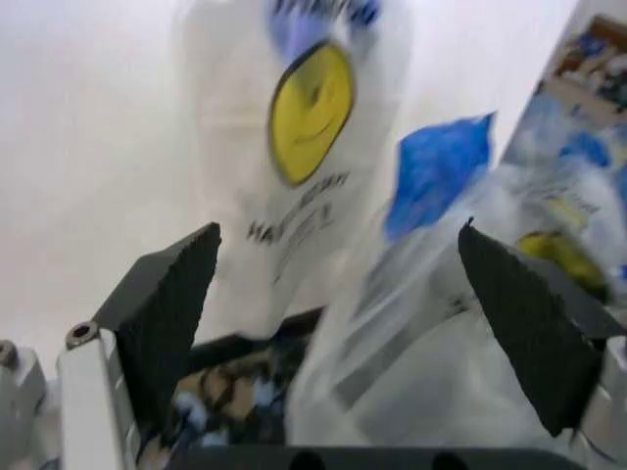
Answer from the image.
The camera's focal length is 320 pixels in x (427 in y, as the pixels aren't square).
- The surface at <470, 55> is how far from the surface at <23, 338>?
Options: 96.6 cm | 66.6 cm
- 66.6 cm
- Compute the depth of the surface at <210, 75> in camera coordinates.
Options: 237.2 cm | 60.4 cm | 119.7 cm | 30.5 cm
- 30.5 cm
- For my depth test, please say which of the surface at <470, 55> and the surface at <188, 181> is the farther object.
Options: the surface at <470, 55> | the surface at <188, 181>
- the surface at <470, 55>
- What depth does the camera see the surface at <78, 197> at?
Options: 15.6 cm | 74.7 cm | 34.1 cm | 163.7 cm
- 34.1 cm
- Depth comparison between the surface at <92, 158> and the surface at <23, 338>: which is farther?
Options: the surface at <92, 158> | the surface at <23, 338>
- the surface at <23, 338>
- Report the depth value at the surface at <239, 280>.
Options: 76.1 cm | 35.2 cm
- 35.2 cm
